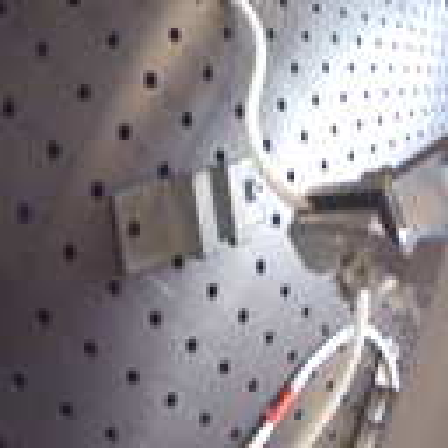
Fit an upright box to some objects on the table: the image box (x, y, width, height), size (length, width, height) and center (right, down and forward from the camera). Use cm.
gray metal bracket: [112, 158, 150, 115]; [8.4, 3.0, 2.9]; [-0.9, -0.5, 17.9] cm

